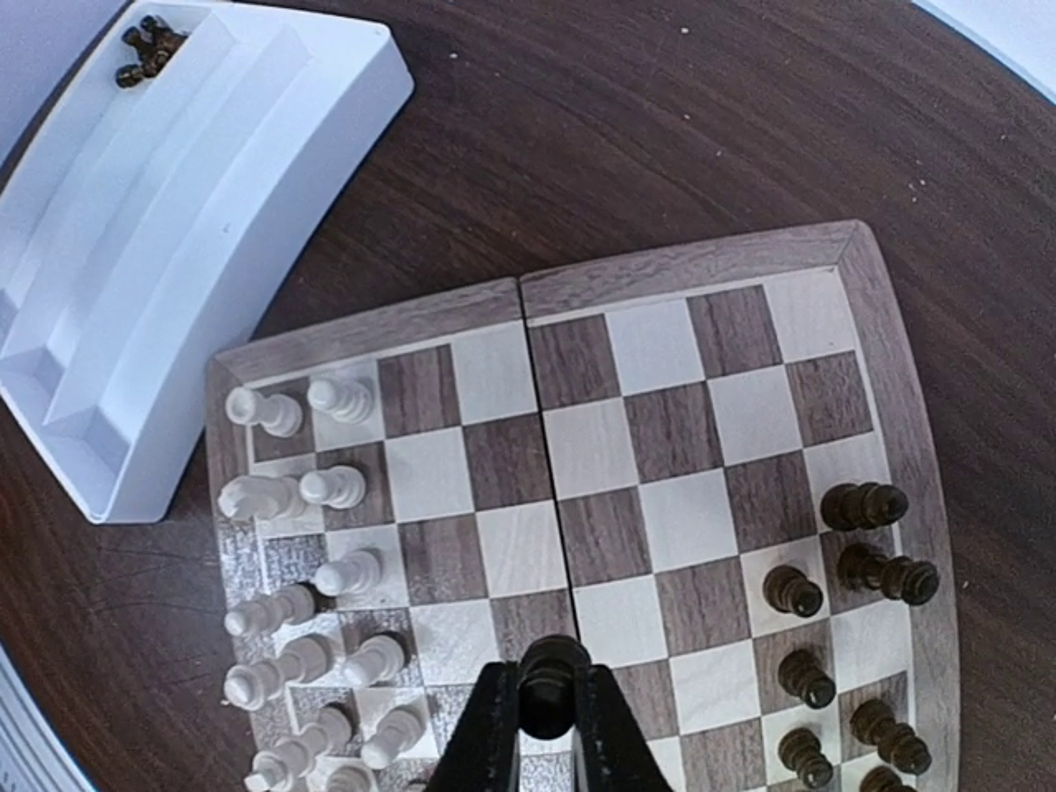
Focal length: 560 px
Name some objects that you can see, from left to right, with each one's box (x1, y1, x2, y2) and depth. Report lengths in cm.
1. white plastic tray: [0, 2, 412, 523]; 23.4 cm
2. wooden chessboard: [208, 223, 959, 792]; 18.2 cm
3. white chess piece: [218, 475, 307, 520]; 16.7 cm
4. white chess piece: [224, 635, 333, 711]; 17.8 cm
5. white chess piece: [224, 584, 315, 639]; 16.2 cm
6. white chess piece: [226, 386, 304, 437]; 19.3 cm
7. white chess piece: [244, 706, 353, 792]; 13.7 cm
8. white chess piece: [299, 465, 366, 510]; 18.4 cm
9. white chess piece: [307, 378, 375, 424]; 19.2 cm
10. white chess piece: [312, 549, 383, 597]; 18.1 cm
11. white chess piece: [342, 635, 408, 690]; 17.5 cm
12. white chess piece: [361, 708, 426, 771]; 17.1 cm

